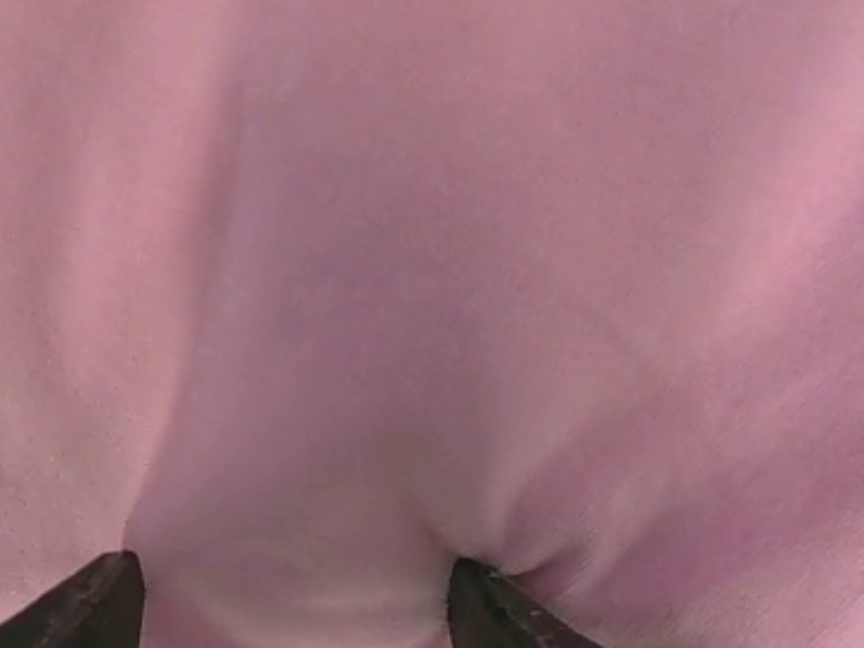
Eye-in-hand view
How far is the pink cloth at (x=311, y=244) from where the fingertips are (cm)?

About 5.3cm.

